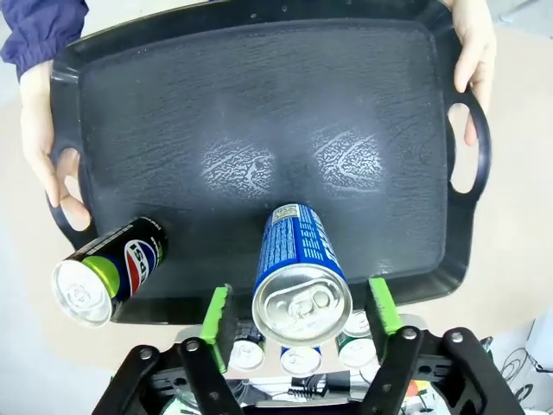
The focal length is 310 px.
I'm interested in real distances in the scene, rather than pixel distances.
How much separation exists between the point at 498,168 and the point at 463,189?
0.267 feet

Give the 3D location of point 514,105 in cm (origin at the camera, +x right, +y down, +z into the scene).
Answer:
(40.4, -20.4, 40.8)

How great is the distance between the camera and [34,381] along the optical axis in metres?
1.24

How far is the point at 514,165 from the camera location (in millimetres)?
434

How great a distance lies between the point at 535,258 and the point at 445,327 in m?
0.24

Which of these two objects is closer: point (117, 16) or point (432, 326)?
point (117, 16)

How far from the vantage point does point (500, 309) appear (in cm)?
50.4

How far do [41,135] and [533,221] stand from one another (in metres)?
0.75

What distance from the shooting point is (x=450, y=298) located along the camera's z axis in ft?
1.63

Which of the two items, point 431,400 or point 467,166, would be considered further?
point 431,400

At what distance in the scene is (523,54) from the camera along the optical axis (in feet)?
1.26

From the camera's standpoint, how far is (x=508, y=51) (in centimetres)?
38.4

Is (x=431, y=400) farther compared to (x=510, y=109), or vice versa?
(x=431, y=400)

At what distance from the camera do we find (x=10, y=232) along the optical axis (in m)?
0.48

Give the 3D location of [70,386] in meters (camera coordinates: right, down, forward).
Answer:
(-1.139, 0.880, 1.241)

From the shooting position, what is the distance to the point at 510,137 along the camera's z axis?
423mm

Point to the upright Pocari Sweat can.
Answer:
(298, 277)
